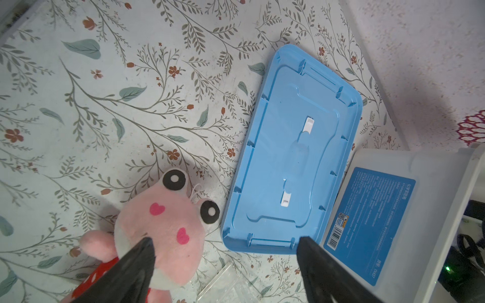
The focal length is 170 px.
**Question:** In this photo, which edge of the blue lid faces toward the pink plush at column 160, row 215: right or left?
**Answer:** Left

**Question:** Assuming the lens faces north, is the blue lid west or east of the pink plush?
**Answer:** East

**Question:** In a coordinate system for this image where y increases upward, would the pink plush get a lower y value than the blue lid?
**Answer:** Yes

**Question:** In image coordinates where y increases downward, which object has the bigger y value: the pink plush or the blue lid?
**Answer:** The pink plush

